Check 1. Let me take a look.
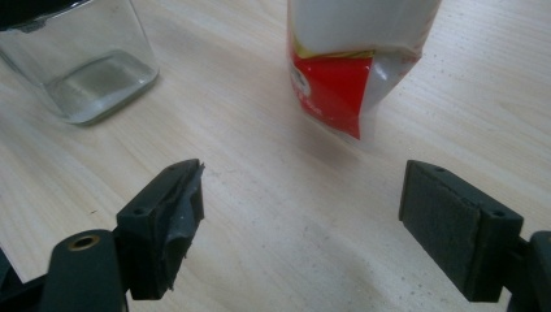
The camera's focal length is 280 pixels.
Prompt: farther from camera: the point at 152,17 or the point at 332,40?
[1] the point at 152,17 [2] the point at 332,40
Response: [1] the point at 152,17

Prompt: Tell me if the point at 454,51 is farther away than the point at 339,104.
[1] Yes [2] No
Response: [1] Yes

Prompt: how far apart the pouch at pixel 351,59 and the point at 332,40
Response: 1.1cm.

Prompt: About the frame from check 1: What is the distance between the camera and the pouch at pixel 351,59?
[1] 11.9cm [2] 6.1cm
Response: [1] 11.9cm

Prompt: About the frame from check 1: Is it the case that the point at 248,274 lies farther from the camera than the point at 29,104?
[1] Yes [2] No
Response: [2] No

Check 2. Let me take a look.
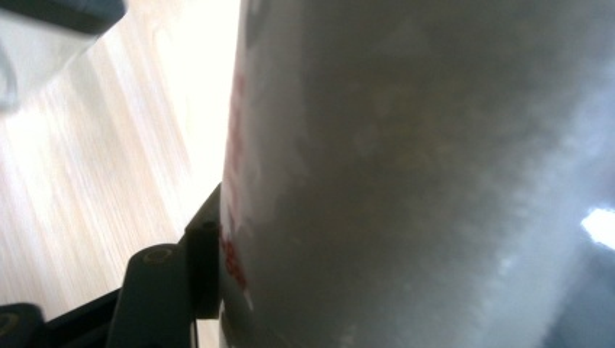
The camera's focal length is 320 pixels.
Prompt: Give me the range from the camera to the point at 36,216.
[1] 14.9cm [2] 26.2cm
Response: [1] 14.9cm

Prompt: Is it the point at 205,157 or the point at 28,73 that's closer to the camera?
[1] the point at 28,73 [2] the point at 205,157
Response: [1] the point at 28,73

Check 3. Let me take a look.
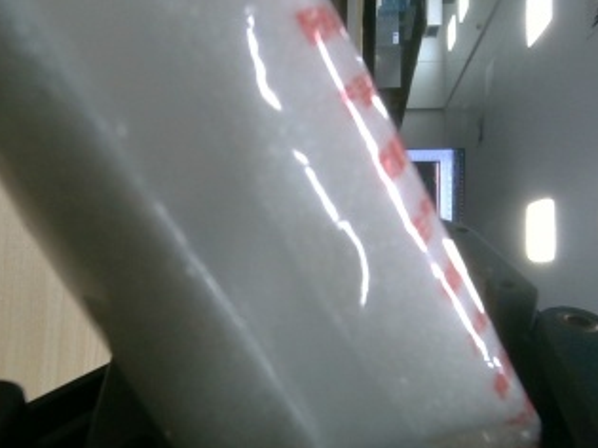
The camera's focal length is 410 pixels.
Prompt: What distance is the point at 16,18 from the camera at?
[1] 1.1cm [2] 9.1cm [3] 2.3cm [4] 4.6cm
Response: [4] 4.6cm

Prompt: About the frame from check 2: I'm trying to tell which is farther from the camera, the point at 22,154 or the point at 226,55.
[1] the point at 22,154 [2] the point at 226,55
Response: [2] the point at 226,55

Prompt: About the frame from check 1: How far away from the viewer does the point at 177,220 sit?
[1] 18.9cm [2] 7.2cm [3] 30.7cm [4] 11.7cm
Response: [2] 7.2cm

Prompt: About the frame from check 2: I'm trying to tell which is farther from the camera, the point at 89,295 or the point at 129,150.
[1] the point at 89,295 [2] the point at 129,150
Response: [2] the point at 129,150

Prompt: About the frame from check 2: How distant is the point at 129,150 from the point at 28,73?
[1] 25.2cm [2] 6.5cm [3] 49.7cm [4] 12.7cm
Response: [2] 6.5cm

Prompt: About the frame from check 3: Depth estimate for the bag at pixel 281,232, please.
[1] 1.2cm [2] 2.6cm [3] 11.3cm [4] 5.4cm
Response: [4] 5.4cm

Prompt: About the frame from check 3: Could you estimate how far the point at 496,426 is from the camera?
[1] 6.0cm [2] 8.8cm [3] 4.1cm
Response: [1] 6.0cm

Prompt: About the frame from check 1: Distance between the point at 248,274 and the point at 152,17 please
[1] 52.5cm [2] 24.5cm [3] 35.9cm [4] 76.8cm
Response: [2] 24.5cm

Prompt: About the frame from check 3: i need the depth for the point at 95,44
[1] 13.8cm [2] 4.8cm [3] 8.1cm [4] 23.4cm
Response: [2] 4.8cm

